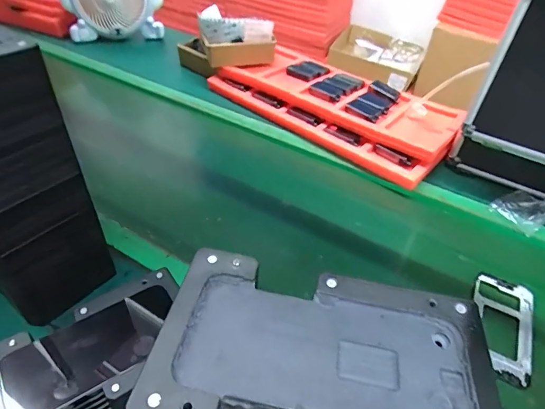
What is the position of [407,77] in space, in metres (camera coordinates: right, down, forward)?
(0.593, -0.561, 1.680)

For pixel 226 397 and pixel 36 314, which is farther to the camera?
pixel 36 314

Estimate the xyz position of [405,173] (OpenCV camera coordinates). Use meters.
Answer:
(0.252, -0.059, 0.724)

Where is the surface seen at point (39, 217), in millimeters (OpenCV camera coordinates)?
(-236, 13, 387)

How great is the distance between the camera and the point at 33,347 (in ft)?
1.190

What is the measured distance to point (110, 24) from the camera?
1.211m

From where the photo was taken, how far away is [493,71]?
2.038 ft

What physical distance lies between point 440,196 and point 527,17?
0.309m

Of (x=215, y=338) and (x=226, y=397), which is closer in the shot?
(x=226, y=397)

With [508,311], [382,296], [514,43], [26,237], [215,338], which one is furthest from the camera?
[514,43]

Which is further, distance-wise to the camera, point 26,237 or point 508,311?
point 508,311

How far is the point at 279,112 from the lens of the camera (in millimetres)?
877

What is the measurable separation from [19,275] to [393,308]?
0.366 m

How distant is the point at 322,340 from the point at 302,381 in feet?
0.093

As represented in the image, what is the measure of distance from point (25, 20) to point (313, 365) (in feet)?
3.842

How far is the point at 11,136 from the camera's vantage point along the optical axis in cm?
32.7

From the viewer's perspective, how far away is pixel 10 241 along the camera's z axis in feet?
1.207

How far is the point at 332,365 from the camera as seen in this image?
0.714ft

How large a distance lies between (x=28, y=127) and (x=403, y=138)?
63.5 centimetres

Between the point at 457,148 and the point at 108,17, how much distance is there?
1.051m

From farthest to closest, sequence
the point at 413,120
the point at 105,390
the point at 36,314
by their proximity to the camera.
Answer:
the point at 413,120, the point at 36,314, the point at 105,390

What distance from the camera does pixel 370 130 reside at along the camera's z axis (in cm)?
76.7

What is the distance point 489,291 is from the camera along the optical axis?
0.553m
